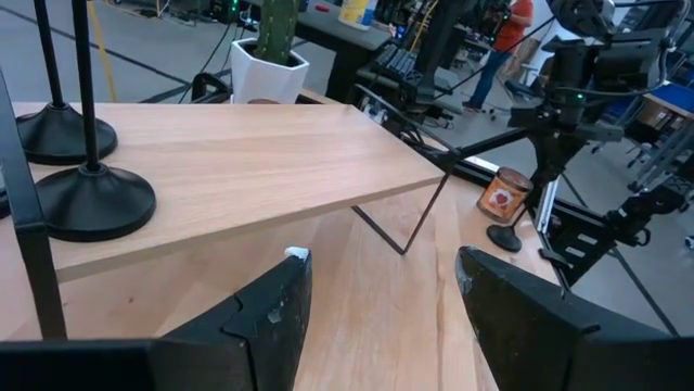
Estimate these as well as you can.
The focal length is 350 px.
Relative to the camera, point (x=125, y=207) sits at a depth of 8.6 inches.
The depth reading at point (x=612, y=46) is 19.2 inches.
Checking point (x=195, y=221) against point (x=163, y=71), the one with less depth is point (x=195, y=221).
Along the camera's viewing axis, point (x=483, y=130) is 146.5 inches out.
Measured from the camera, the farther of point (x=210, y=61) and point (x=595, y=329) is point (x=210, y=61).
